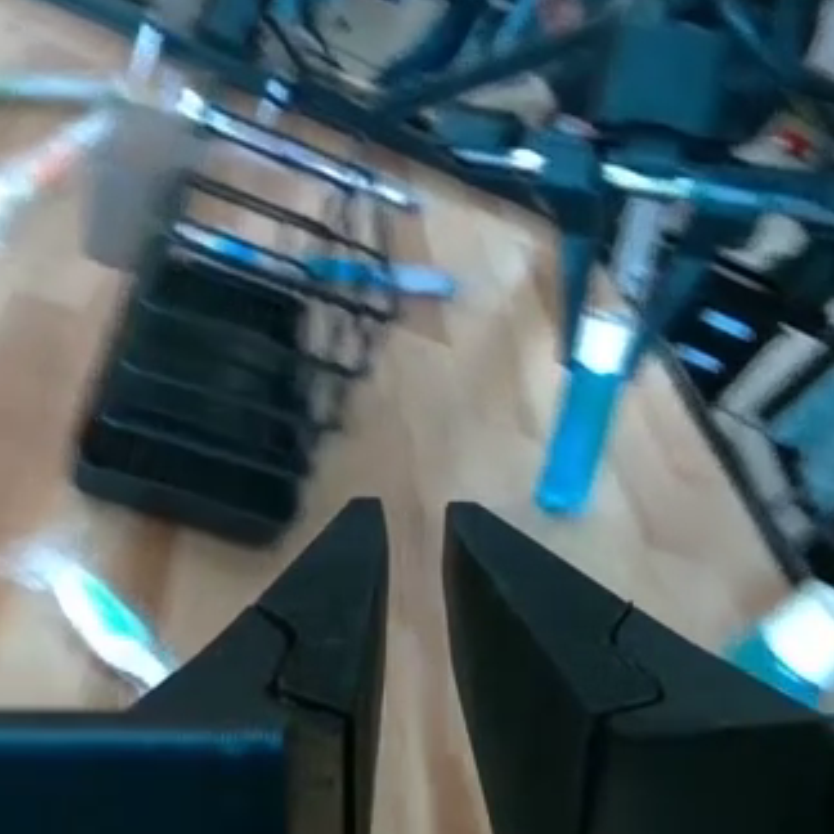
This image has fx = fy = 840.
Query: For alignment with the small blue bottle seen at x=595, y=382, is a left correction of the hand required?
Result: Nope.
Query: how much further forward from the fingertips to the small blue bottle seen at x=595, y=382
Report lengths in centimeters.
Result: Around 24.4 centimeters.
